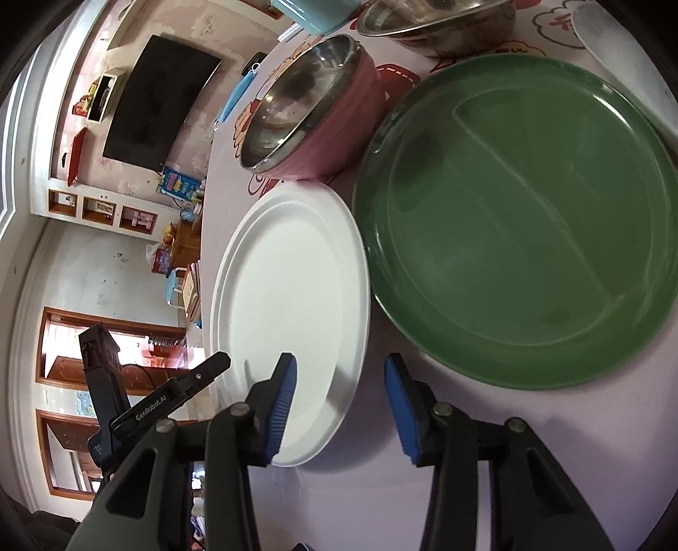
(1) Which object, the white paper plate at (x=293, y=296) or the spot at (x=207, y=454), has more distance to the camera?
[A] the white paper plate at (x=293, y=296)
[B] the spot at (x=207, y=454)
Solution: [A]
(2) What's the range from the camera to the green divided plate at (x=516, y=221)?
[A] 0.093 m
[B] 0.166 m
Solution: [A]
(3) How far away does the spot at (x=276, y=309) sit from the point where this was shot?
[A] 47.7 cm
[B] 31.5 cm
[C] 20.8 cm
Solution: [C]
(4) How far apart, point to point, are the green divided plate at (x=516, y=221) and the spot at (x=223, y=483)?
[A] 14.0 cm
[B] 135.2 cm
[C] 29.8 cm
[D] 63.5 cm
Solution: [A]
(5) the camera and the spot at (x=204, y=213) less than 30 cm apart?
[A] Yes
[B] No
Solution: [B]
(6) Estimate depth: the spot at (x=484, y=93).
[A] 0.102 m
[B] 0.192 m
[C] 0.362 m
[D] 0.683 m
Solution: [A]
